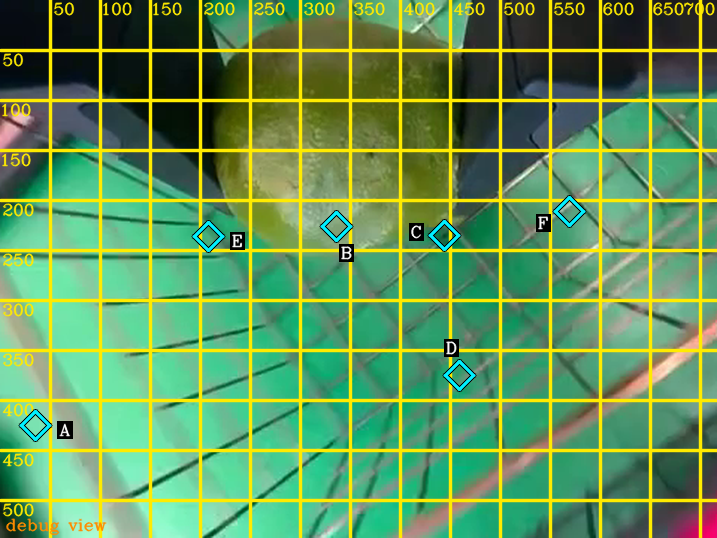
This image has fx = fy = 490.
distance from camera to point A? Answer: about 0.334 m
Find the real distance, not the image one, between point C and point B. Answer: about 0.183 m
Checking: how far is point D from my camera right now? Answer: about 0.254 m
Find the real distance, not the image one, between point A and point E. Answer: about 0.180 m
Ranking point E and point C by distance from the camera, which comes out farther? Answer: point E
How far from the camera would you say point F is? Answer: about 0.242 m
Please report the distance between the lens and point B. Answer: about 0.084 m
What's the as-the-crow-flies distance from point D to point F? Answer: about 0.102 m
